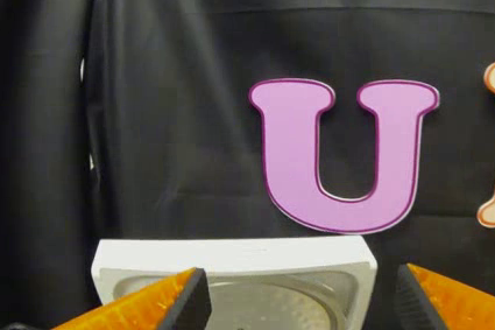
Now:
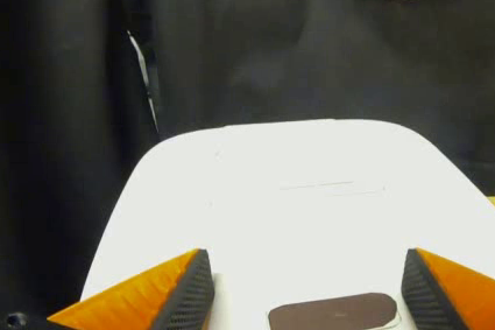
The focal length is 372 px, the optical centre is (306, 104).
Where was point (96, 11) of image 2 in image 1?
[73, 237]
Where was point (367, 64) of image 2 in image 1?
hidden
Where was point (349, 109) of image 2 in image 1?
hidden
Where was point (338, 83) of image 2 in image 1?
hidden
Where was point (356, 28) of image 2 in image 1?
hidden
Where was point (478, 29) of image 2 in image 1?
[423, 259]
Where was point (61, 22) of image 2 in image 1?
[43, 248]
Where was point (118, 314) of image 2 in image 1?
on the gripper
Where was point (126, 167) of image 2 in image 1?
out of view
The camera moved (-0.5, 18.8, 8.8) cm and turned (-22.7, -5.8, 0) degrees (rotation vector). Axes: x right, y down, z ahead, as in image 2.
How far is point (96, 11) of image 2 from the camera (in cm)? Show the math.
Same point in image 1: (73, 237)
Lens distortion: too large to triangulate
Depth by eye: about 47.2 cm
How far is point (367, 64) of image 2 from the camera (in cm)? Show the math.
Same point in image 1: hidden, so can't triangulate
Depth by eye: about 57.9 cm
